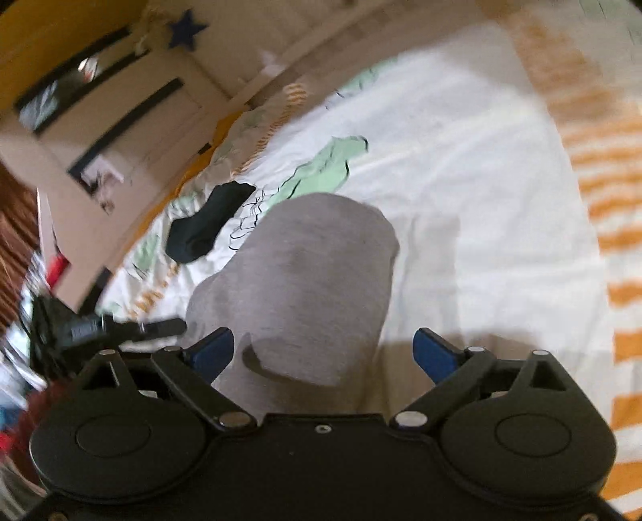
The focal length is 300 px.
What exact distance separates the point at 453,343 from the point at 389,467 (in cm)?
11.4

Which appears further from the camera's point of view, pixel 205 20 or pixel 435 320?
pixel 205 20

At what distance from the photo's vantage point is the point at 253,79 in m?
1.171

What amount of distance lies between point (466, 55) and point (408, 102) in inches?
6.07

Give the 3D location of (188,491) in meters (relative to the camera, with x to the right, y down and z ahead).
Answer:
(-0.023, 0.038, 0.035)

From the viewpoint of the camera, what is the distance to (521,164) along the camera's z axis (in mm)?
190

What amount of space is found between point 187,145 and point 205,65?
475 mm

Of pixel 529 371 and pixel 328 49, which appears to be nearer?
pixel 529 371

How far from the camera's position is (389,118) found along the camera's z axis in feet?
1.412

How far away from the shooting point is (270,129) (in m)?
1.014

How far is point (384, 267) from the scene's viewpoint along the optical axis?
18.5 centimetres

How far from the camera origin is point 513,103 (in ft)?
0.799

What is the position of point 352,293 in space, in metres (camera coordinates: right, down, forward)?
(0.015, 0.016, 0.161)

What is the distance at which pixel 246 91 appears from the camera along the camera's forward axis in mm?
1236

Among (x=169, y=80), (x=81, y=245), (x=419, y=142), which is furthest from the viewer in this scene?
(x=169, y=80)

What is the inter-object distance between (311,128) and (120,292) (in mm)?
681

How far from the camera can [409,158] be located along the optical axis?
30.9 centimetres

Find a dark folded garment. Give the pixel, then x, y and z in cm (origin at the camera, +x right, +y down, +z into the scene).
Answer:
(204, 224), at (-26.4, -8.6, 61.7)
